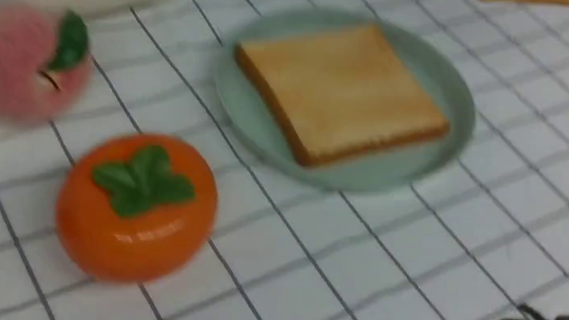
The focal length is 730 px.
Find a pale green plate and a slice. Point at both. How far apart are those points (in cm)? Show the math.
Pale green plate: pixel (375, 172), depth ≈ 47.4 cm
Slice: pixel (346, 99), depth ≈ 49.0 cm
Offset across the image ≈ 5.2 cm
Depth offset = 49.0 - 47.4 = 1.6 cm
Total distance = sqrt(offset across the image^2 + depth offset^2) = sqrt(5.2^2 + 1.6^2) = 5.4 cm
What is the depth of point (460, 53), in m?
0.612
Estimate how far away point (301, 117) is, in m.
0.468
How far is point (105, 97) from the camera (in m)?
0.495
